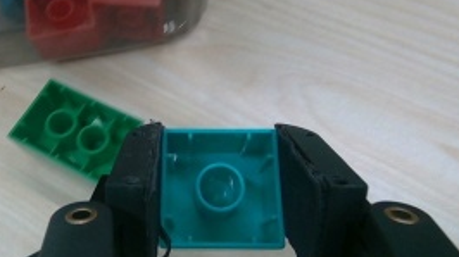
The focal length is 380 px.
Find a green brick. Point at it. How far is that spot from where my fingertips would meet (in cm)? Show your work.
Where the fingertips would meet: at (216, 158), depth ≈ 11.2 cm
Green brick: at (71, 130), depth ≈ 15.6 cm
Forward = object depth − fingertip depth = 15.6 − 11.2 = 4.4 cm
Right of the fingertips ≈ -5.7 cm
Down from the fingertips ≈ -0.8 cm
Total distance = √(forward² + right² + down²) = √(4.4² + (-5.7)² + (-0.8)²) = 7.2 cm
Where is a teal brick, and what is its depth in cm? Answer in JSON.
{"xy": [221, 199], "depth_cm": 9.5}
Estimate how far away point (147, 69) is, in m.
0.20
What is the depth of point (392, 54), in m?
0.20
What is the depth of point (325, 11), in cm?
21.1
